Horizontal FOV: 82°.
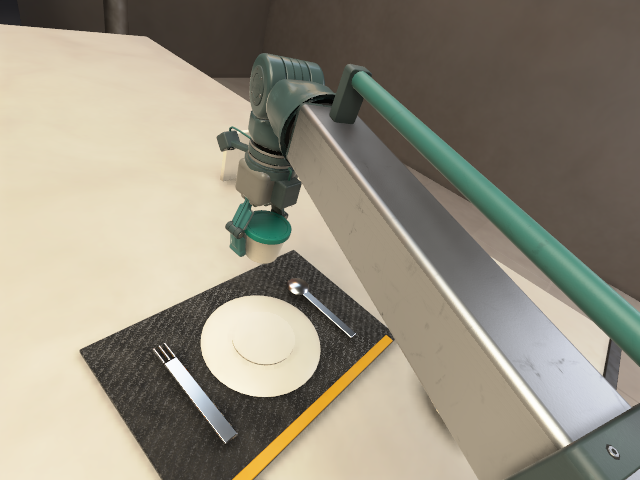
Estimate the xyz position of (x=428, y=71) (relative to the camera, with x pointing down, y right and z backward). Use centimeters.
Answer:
(-141.9, 91.4, -308.1)

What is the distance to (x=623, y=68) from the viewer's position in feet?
7.57

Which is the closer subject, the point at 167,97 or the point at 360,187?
the point at 360,187

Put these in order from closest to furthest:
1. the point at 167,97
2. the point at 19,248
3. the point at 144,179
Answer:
1. the point at 19,248
2. the point at 144,179
3. the point at 167,97

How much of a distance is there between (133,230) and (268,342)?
36.4 centimetres

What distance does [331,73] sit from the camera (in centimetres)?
369.9

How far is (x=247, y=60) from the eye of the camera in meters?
4.13

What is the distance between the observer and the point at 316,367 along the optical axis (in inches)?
22.44

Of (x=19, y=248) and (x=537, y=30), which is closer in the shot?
(x=19, y=248)

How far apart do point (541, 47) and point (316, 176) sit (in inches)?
118.07

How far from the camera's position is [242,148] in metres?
0.50

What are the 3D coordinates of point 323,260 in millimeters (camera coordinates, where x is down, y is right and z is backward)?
(45, 8, -800)

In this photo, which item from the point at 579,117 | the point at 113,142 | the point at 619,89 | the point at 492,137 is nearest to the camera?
the point at 113,142

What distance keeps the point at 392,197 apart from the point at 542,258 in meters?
0.10

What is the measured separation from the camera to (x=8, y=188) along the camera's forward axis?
710 millimetres

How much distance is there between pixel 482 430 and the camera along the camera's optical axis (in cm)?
17.8

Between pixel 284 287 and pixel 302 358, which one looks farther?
pixel 284 287

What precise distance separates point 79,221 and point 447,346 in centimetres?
72.9

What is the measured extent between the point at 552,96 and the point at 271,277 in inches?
109.51

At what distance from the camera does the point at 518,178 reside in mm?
2888

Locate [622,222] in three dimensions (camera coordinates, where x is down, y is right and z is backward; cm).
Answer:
(-12.2, 210.7, -254.9)

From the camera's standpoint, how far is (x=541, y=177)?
2.78 metres

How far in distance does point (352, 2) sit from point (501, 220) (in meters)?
3.81
